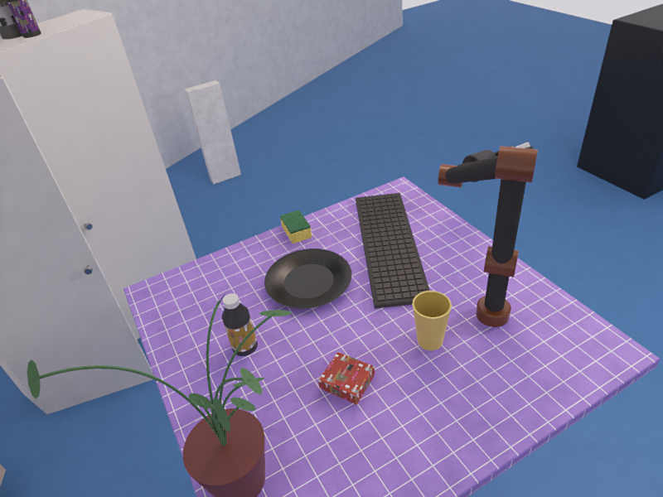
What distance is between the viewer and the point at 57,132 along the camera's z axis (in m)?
1.72

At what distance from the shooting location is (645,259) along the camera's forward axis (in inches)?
94.80

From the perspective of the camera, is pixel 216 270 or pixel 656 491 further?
pixel 656 491

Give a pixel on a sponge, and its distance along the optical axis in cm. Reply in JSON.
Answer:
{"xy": [296, 226], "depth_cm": 133.2}

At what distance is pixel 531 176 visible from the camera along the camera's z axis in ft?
2.59

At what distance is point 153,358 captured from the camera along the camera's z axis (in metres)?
1.08

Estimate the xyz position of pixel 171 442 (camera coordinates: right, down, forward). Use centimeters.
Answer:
(-59.7, 72.4, 189.0)

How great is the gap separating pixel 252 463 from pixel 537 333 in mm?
627

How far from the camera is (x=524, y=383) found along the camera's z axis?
95.1 cm

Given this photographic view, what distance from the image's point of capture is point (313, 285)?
3.952 ft

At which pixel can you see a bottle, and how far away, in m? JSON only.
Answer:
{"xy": [238, 325], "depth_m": 1.005}

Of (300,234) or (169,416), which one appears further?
(300,234)

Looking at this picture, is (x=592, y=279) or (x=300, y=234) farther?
(x=592, y=279)

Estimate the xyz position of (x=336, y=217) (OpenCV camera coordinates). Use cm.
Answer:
(1.5, -8.7, 141.5)

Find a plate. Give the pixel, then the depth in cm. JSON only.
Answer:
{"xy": [307, 278], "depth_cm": 122.5}

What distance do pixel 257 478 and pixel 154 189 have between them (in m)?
1.59

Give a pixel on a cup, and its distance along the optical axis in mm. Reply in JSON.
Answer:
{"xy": [431, 326], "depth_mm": 972}

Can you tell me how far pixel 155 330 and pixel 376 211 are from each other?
643 mm

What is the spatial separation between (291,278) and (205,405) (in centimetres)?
50.6

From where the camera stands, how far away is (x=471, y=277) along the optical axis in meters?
1.18

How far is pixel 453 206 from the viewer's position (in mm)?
2876
